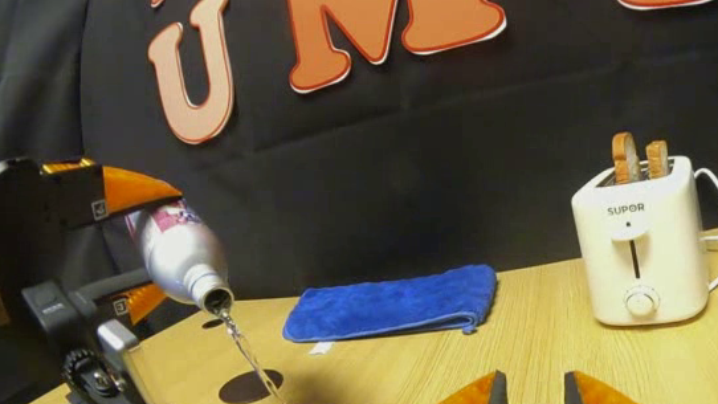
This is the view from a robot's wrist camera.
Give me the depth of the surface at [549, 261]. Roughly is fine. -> about 0.61 meters
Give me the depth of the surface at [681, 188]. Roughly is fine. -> about 0.29 meters
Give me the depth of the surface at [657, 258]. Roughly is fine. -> about 0.31 meters
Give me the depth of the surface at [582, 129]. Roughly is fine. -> about 0.52 meters
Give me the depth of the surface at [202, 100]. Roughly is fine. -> about 0.85 meters
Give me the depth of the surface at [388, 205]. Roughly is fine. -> about 0.71 meters
